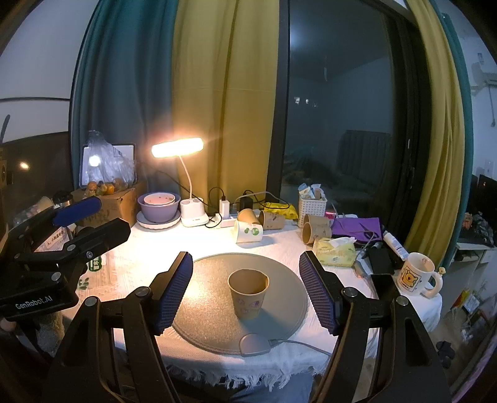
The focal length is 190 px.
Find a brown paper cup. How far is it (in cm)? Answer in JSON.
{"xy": [311, 232], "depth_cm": 56.8}
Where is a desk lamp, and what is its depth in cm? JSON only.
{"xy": [194, 216], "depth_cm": 72.0}
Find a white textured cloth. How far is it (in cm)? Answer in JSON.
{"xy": [149, 252], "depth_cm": 50.2}
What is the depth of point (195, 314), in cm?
32.5
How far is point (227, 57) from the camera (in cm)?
55.1
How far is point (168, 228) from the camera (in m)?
0.65
